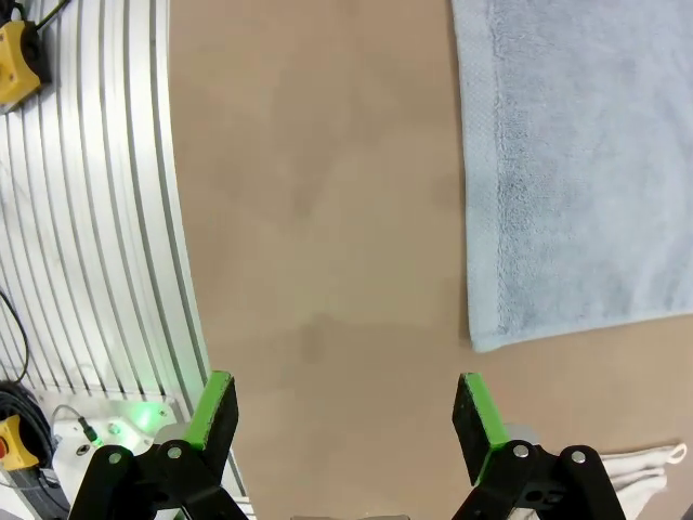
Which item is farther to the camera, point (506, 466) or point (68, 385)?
point (68, 385)

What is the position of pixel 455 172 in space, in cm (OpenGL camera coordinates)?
(5.5, 4.9, -19.4)

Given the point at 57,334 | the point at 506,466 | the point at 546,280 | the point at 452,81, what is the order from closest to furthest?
1. the point at 506,466
2. the point at 452,81
3. the point at 546,280
4. the point at 57,334

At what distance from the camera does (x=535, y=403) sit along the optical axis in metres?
0.243

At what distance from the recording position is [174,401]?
1.333 feet

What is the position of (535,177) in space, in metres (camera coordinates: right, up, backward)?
(0.102, 0.050, -0.194)

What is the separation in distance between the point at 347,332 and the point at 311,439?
8.9 cm

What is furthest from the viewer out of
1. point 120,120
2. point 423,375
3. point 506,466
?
point 120,120

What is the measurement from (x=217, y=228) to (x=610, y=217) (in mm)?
230

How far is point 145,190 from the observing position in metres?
0.328

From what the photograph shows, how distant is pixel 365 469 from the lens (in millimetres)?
261

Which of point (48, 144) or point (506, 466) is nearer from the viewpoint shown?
point (506, 466)

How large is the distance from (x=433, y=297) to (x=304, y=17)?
165 mm

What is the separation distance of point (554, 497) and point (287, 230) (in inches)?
6.74

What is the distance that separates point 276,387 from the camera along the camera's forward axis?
237mm

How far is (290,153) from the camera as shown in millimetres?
191

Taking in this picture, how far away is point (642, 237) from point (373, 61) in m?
0.199

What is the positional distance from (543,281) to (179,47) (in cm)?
24.3

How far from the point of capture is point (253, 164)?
7.58 inches

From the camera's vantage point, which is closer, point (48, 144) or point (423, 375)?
point (423, 375)

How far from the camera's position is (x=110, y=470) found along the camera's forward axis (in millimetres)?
74

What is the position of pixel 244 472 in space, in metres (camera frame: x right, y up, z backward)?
(-0.080, -0.157, -0.265)

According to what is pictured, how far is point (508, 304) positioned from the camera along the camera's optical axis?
218 mm
